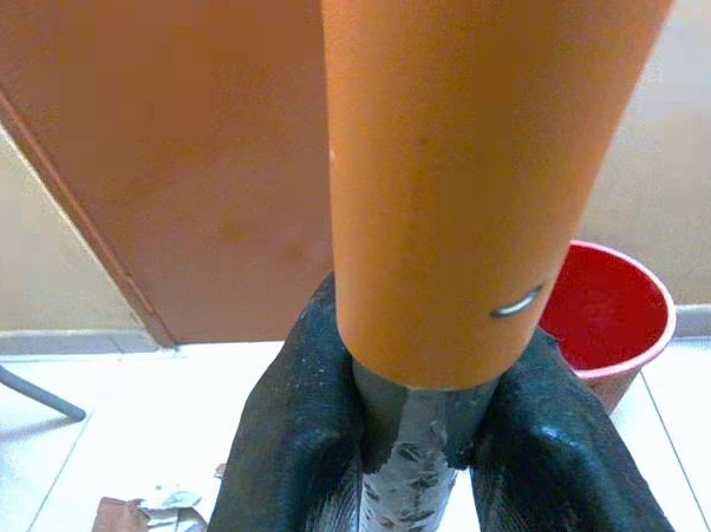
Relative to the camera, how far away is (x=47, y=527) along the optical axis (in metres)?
0.857

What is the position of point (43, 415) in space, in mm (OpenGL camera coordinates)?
(-667, -321, -1031)

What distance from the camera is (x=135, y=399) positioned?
3.356 ft

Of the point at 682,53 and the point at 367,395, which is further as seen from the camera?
the point at 682,53

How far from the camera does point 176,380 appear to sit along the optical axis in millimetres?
1040

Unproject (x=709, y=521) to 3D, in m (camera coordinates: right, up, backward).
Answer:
(0.530, -0.384, -0.701)

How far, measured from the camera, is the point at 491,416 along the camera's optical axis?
66 mm

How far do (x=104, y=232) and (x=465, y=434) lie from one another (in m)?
0.959

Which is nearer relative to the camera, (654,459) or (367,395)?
(367,395)

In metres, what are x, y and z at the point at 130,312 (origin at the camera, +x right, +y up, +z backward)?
(-0.486, -0.100, -1.045)

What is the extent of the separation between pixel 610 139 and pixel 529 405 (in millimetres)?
34

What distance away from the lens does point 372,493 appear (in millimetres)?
81

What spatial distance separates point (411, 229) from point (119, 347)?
1.211 m

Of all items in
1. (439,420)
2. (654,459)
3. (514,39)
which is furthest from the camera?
(654,459)

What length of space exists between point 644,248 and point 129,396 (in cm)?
105.2

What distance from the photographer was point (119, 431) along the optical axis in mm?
971

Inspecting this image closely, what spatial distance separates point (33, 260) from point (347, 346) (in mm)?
1100

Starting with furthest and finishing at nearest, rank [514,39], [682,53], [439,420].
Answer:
[682,53] → [439,420] → [514,39]

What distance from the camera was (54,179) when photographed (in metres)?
0.824

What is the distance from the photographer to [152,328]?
106.2 cm

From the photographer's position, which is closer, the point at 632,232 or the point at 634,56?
the point at 634,56

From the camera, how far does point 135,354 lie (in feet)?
3.645
